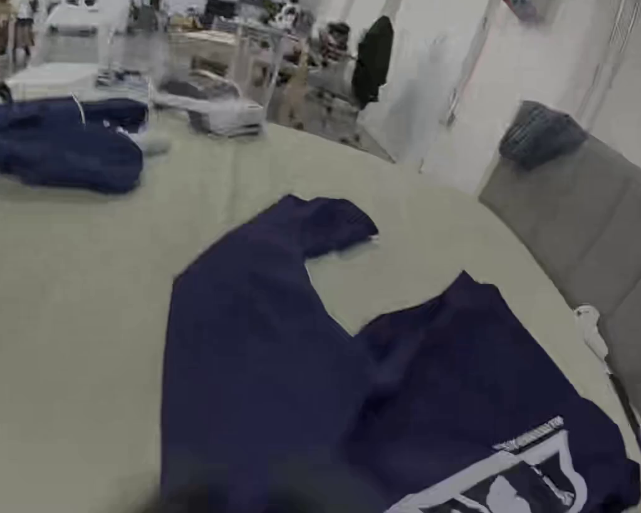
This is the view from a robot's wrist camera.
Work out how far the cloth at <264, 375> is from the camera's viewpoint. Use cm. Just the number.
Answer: 26.0
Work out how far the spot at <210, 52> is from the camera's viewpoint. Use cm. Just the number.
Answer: 396.9
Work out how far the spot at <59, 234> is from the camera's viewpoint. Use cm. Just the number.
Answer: 30.8
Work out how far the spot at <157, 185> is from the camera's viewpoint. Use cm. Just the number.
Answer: 45.4
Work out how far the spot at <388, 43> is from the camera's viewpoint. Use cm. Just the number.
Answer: 265.2
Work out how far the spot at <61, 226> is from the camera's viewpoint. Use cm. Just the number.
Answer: 31.9
